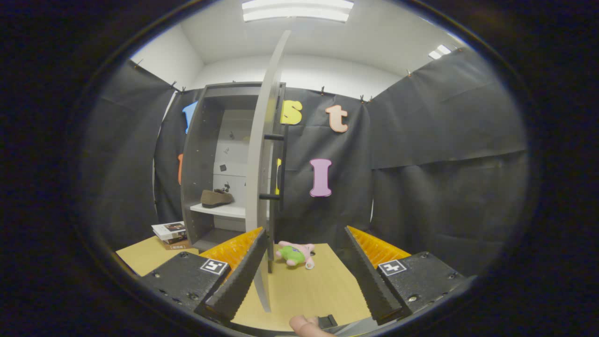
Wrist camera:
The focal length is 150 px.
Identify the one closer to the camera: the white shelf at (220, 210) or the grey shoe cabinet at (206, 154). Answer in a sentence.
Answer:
Looking at the white shelf at (220, 210) and the grey shoe cabinet at (206, 154), what sits nearer the lens is the white shelf.
